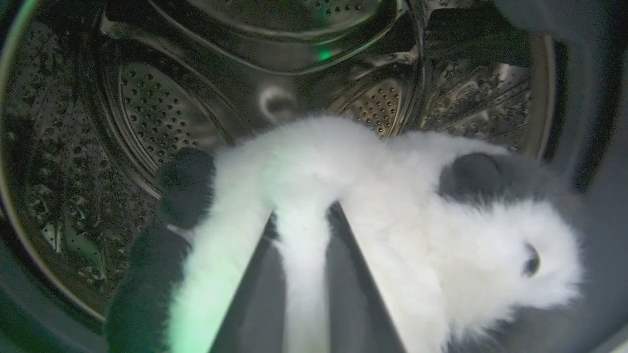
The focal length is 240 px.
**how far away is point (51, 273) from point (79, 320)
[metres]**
0.035 metres

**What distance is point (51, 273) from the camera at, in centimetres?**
13.6 centimetres

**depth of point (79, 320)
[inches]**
5.7 inches

